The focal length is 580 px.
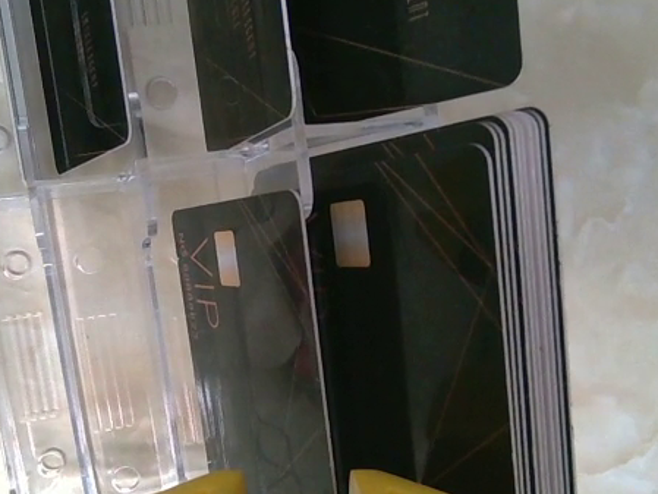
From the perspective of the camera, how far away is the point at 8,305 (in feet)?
0.544

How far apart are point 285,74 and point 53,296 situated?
0.118 m

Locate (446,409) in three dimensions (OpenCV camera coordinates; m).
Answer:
(0.017, 0.024, 0.085)

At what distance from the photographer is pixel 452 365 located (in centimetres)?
8.4

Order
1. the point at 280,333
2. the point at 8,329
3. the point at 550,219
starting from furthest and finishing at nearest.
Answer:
the point at 8,329
the point at 280,333
the point at 550,219

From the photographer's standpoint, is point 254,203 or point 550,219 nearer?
point 550,219

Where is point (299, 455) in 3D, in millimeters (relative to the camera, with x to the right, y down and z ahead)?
(-5, 37, 100)

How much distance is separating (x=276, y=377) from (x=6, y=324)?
0.108 metres

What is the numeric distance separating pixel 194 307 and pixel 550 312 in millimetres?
78

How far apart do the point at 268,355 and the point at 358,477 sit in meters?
0.029

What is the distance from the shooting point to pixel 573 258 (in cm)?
21.5

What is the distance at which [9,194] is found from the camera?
0.540 feet

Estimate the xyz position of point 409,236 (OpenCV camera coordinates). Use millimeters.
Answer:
(12, -1, 87)

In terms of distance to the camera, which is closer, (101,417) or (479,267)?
(479,267)

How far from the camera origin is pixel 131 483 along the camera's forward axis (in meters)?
0.176

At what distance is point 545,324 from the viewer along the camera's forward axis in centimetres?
7.8

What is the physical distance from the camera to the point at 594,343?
0.718 feet

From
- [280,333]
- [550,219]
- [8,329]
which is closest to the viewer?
[550,219]

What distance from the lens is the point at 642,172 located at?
0.221 m

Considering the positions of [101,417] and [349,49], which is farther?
[101,417]

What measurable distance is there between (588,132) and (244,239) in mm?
159

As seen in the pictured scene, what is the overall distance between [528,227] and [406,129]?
0.085 ft

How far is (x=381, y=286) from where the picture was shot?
9.2 cm
